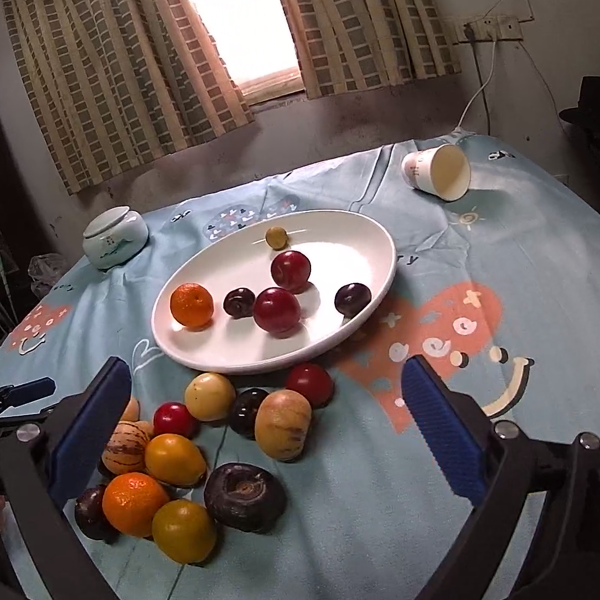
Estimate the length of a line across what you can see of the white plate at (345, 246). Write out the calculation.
True span ≈ 23.9 cm
Edges: (153, 335), (395, 252)
Span in pixels = √((395 - 153)² + (335 - 252)²) = 256 px
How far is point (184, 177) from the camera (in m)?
1.243
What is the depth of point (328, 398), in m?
0.225
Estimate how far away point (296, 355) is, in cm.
23.0
